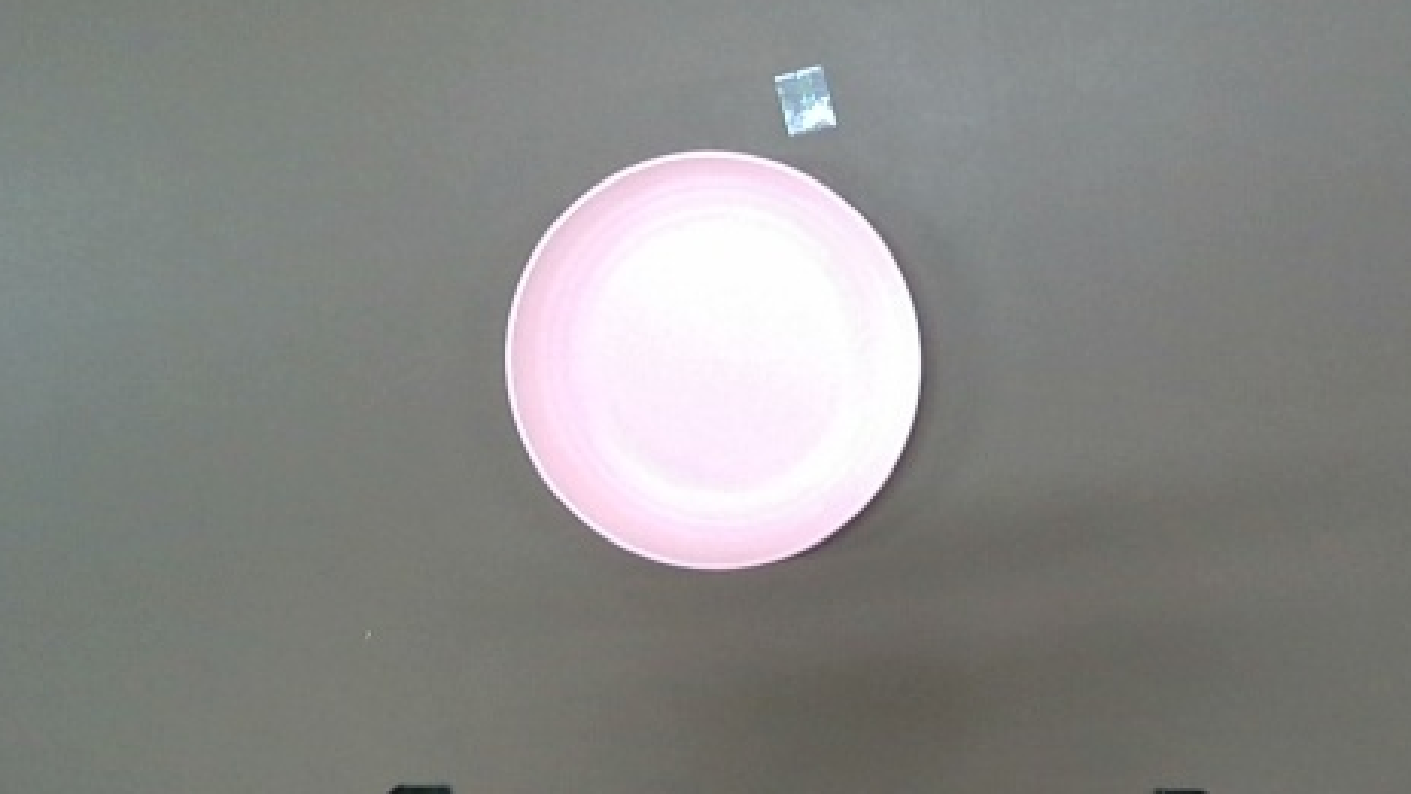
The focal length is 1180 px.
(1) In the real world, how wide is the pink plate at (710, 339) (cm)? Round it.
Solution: 20 centimetres
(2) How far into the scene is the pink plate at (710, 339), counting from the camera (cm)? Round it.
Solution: 57 centimetres
